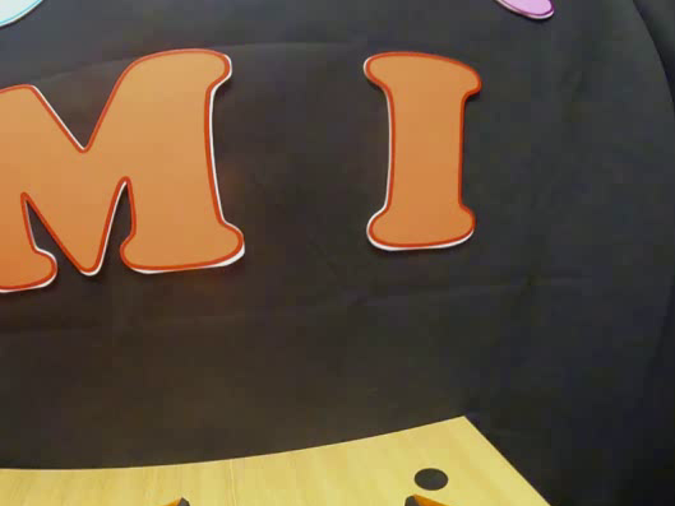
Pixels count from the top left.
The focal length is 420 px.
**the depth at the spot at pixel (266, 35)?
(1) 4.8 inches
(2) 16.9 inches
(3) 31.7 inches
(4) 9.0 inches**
2

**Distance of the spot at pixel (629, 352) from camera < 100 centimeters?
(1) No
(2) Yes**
2

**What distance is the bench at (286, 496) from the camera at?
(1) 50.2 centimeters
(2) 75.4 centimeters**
1

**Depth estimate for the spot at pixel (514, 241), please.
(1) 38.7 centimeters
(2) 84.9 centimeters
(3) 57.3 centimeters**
3

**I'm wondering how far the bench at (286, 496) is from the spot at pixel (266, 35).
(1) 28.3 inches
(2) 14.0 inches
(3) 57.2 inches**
1

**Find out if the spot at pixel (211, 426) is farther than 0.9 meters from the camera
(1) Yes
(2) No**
2

